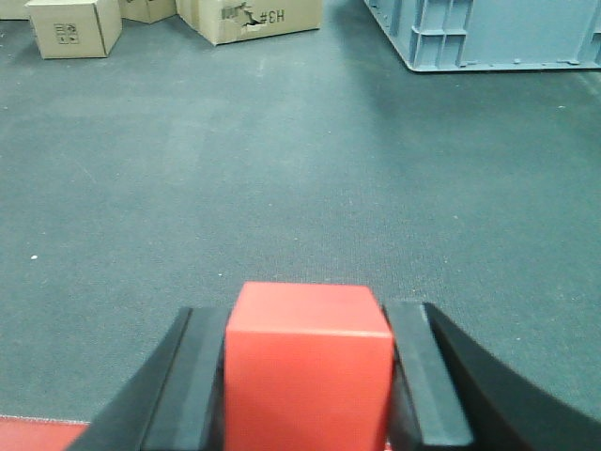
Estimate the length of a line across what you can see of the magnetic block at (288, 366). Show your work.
True span ~ 3.2 cm
Endpoints: (225, 366), (392, 366)
Span in pixels = 392 - 225 = 167 px
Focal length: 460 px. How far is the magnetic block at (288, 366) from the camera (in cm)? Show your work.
Distance from the camera = focal length * true span / span in pixels = 460 * 3.2 / 167 = 8.8 cm
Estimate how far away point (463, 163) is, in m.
0.583
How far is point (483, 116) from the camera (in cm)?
67.8
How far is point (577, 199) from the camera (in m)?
0.526
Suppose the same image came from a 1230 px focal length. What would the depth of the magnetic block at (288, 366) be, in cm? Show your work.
Distance from the camera = focal length * true span / span in pixels = 1230 * 3.2 / 167 = 23.6 cm
